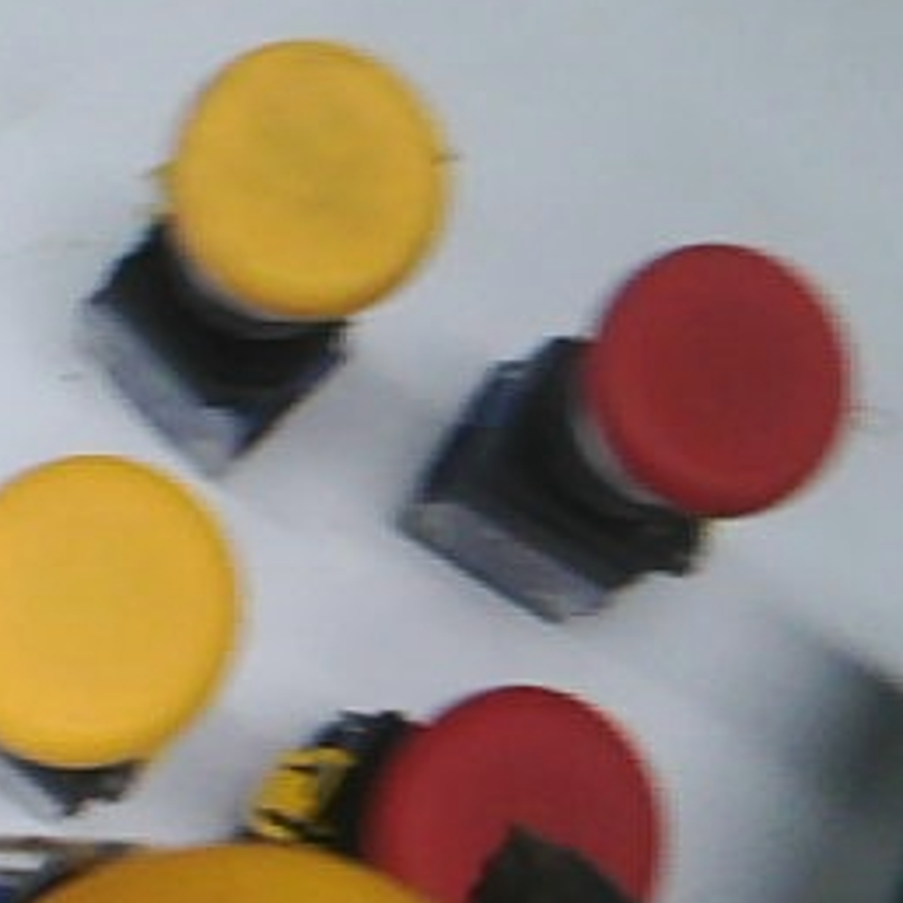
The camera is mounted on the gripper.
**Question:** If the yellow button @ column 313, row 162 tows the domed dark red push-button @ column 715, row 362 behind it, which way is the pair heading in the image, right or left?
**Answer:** Left.

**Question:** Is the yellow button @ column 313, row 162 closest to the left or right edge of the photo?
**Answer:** Left.

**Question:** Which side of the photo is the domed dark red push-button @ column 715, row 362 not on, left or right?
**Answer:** Left.

